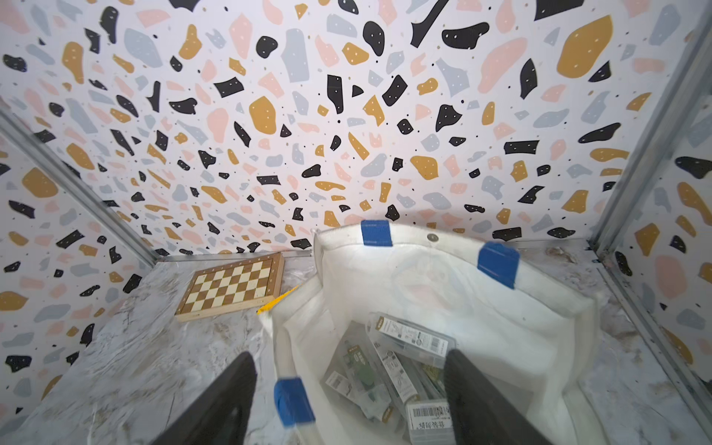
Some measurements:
Relative to my fingertips, how far to the side is the printed barcode label at (428, 414)? Measure in cm.
10.4cm to the right

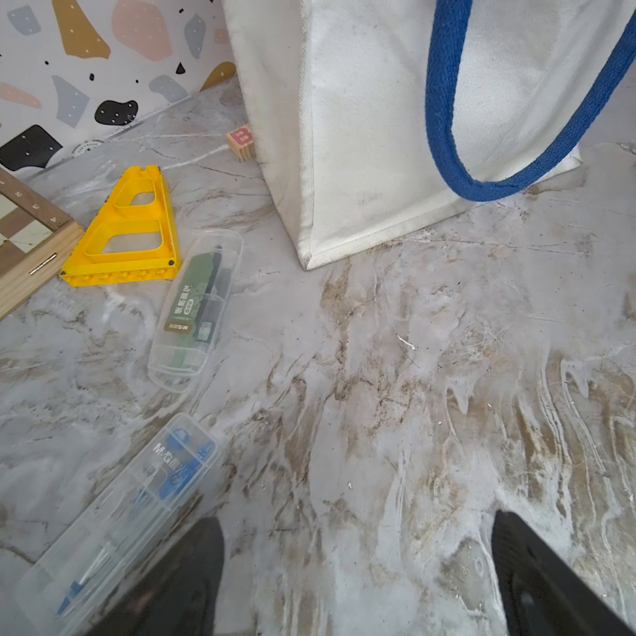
Relative to my fingertips, how far to the side is the yellow triangle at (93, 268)? Measure in cm.
22.6cm to the left

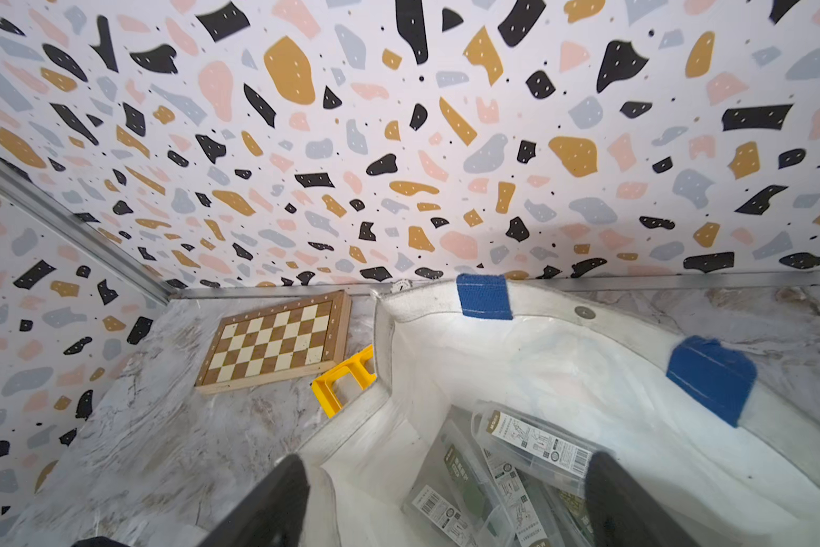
Relative to my fingertips, how far to the side is the printed barcode label at (508, 428)? Measure in cm.
6.1cm to the right

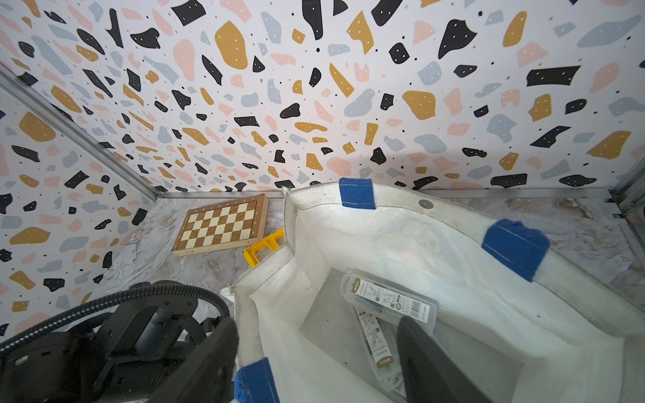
Relative to my fingertips, how far to the side is the printed barcode label at (388, 298)? Measure in cm.
10.3cm to the right

